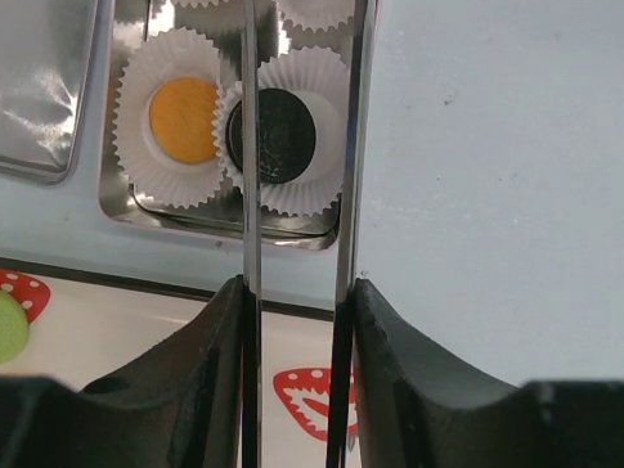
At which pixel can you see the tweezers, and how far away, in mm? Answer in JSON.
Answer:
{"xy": [251, 203], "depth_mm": 235}

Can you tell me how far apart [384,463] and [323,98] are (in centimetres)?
19.5

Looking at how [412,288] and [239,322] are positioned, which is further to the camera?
[412,288]

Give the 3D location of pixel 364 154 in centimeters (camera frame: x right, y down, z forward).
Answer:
(2.8, -4.3, 27.1)

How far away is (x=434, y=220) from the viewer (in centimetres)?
27.6

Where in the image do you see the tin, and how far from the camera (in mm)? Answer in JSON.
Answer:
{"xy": [148, 219], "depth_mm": 242}

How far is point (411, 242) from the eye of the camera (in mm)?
278

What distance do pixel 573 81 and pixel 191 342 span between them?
251mm

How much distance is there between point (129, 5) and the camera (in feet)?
0.828

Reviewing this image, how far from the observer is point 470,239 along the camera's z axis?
27.7 cm

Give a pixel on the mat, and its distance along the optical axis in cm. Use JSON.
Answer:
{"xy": [122, 345], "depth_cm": 28.7}

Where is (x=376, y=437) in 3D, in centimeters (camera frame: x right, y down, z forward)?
(1.3, 4.1, 10.1)

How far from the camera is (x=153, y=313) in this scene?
0.282 m

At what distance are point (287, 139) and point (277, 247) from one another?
63 mm

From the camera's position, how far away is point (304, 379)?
28.8 centimetres

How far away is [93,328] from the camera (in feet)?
0.936

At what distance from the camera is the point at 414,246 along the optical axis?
0.278m

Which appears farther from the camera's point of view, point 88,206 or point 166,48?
point 88,206

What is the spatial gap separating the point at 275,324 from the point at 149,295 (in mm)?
72

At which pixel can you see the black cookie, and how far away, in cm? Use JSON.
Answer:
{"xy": [277, 135], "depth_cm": 24.5}

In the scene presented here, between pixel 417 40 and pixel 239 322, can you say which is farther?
pixel 417 40
